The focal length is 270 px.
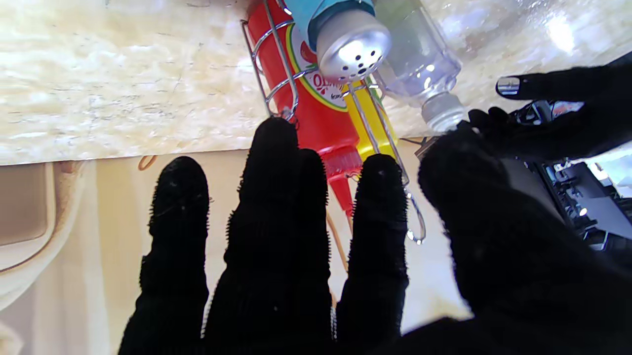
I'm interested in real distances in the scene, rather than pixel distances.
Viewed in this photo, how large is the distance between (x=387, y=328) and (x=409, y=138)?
2.086 feet

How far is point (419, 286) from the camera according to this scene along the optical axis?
19.61 inches

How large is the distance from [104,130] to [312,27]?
264 mm

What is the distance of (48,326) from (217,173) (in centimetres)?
22.8

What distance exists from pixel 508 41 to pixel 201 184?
449 millimetres

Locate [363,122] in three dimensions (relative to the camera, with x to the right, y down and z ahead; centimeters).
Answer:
(4.4, -4.2, 20.6)

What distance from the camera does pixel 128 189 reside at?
33.0 centimetres

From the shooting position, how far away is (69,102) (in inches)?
9.17

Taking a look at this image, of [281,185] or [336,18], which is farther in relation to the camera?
[336,18]

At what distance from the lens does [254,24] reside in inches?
7.77

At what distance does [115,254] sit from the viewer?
0.927ft

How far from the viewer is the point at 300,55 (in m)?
0.18

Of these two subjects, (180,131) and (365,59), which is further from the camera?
(180,131)

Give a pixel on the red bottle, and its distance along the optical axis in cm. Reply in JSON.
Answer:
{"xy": [316, 108], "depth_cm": 17.5}

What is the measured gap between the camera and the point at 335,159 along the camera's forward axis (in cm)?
17.5

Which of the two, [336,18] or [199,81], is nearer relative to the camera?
[336,18]

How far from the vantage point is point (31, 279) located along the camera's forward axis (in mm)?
244

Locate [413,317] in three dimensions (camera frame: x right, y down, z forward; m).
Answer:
(0.187, 0.247, 0.468)
